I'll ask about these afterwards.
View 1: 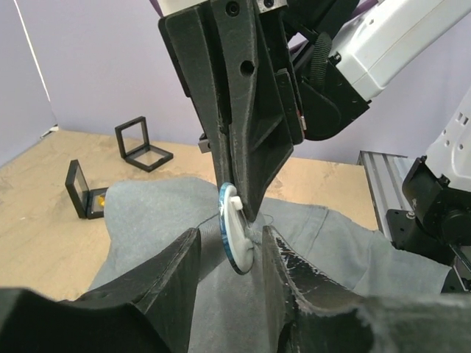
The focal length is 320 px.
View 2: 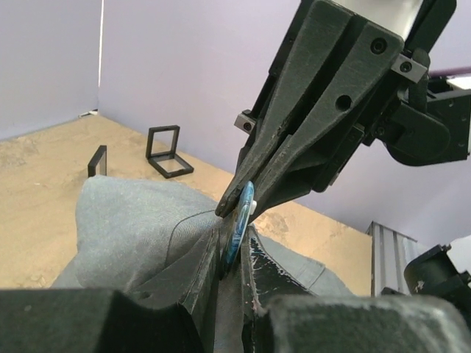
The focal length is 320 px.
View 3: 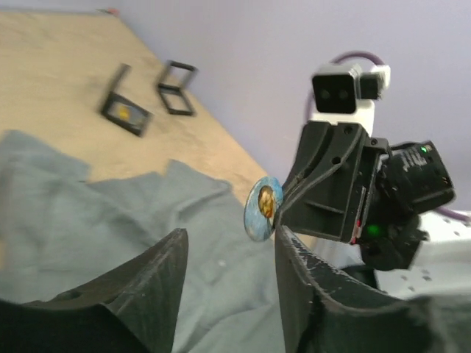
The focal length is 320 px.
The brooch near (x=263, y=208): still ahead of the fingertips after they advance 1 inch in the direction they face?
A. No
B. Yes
B
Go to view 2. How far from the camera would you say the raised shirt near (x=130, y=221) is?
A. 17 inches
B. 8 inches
B
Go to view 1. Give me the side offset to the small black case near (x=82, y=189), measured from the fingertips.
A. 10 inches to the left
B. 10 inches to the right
A
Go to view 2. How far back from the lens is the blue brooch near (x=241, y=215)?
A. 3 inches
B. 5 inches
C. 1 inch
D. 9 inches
B
